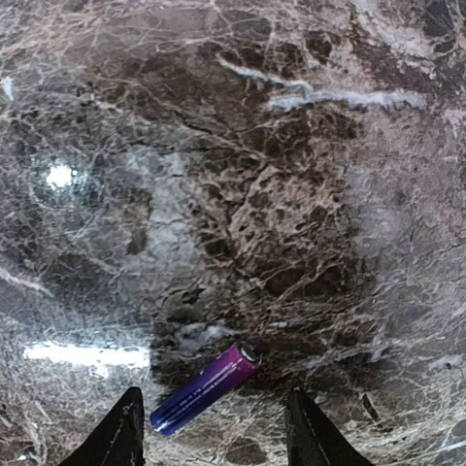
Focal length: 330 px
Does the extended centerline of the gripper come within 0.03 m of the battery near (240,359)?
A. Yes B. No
A
